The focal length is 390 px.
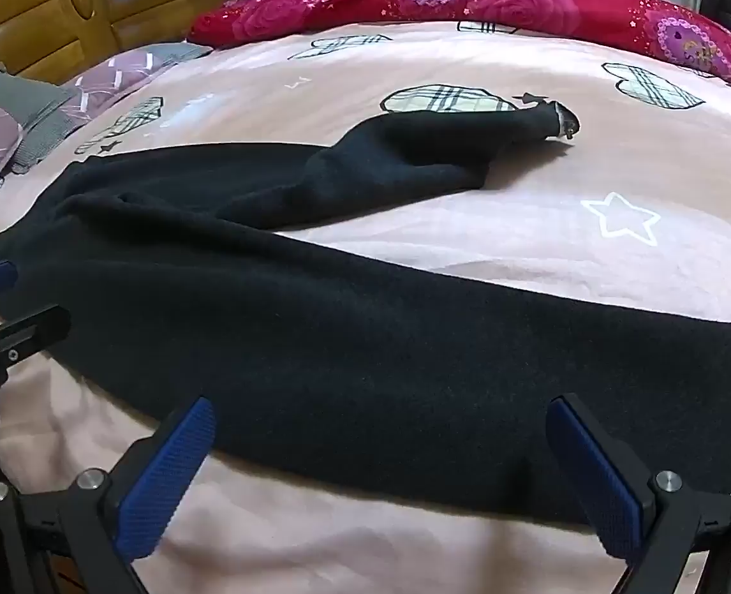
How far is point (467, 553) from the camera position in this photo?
11.9 cm

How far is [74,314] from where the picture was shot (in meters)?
0.215

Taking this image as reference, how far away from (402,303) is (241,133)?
35.0cm

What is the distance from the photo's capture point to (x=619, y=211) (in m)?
0.239

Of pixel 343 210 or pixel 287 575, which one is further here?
pixel 343 210

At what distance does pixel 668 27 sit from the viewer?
0.534m

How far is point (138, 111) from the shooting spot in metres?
0.613

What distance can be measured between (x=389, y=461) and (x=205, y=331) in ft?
0.372

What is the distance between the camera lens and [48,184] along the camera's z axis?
45.7 cm

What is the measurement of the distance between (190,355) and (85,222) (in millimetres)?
230

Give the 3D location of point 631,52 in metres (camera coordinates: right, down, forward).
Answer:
(0.590, -0.542, 0.595)

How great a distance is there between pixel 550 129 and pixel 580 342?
7.95 inches

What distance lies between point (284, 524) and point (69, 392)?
166 millimetres

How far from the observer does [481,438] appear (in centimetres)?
14.2

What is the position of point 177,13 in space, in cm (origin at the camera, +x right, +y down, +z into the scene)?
(-79.1, -115.3, 116.1)

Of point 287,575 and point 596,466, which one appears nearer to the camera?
point 596,466

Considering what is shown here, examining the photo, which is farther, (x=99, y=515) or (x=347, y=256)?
(x=347, y=256)

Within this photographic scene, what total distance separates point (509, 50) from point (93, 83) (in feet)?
3.121

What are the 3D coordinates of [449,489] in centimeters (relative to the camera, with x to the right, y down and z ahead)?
(3.2, 7.4, 13.5)

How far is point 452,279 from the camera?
0.198 m

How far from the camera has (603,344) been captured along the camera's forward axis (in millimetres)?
156

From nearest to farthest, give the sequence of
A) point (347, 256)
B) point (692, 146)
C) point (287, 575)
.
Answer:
point (287, 575)
point (347, 256)
point (692, 146)

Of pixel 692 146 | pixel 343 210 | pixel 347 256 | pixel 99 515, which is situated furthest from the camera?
pixel 692 146
